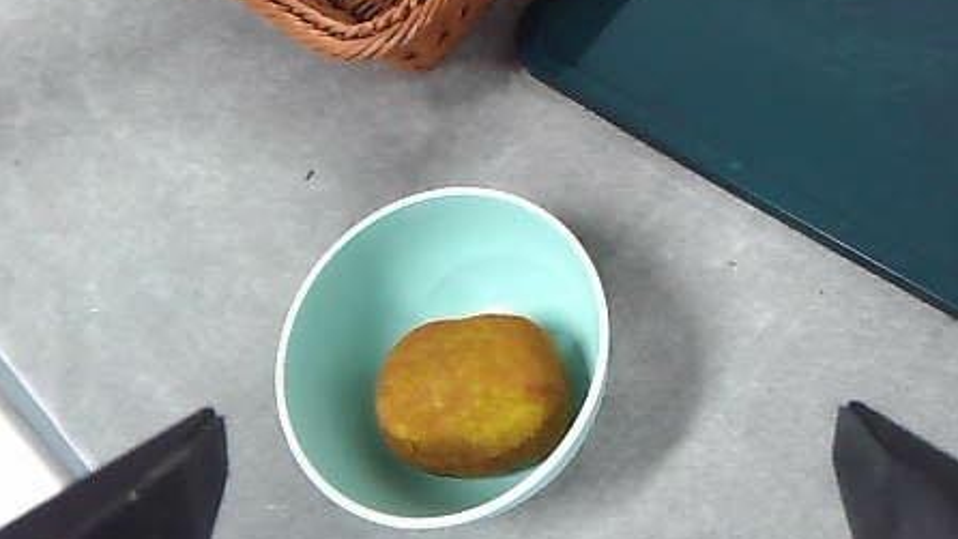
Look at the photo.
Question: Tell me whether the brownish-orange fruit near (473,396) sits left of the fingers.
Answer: yes

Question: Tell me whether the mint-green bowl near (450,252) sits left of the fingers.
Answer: yes

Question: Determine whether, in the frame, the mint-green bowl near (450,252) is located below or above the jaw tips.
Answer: above

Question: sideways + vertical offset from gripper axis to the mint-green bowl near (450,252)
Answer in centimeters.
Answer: left by 3.2 cm, then down by 8.2 cm

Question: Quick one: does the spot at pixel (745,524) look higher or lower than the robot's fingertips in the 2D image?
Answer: lower

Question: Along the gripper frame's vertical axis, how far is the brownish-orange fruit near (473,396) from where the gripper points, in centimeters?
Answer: down by 10.8 cm

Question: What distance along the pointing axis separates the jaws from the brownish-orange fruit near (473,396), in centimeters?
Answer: 18.0 cm

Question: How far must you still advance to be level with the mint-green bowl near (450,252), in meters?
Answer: 0.243 m

